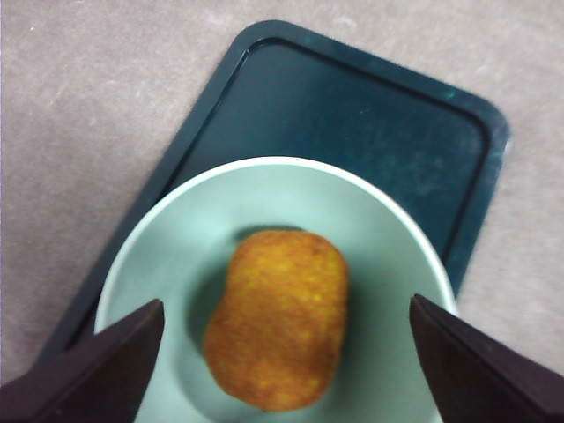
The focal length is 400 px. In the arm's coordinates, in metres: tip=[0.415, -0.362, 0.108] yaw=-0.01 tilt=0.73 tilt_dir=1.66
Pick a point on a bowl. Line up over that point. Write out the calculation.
Bowl: at (177, 256)
Where the gripper would land: (298, 319)
Error right in the image ≈ -0.052 m
Error up in the image ≈ 0.028 m
Image right, in the arm's axes = (cos(yaw), sin(yaw)) = (cos(-0.01), sin(-0.01)) = (1.000, -0.010)
Image up, in the arm's axes = (-sin(yaw), cos(yaw)) = (0.010, 1.000)
Move = error right × image right + error up × image up = -0.052 × (1.000, -0.010) + 0.028 × (0.010, 1.000) = (-0.052, 0.029) m
New position = tip + move = (0.415, -0.362) + (-0.052, 0.029) = (0.363, -0.333) m
Length of the move = √((-0.052)² + 0.029²) = 0.060 m
Already lined up (within 0.02 m)? 0.060 ≥ 0.02, so no
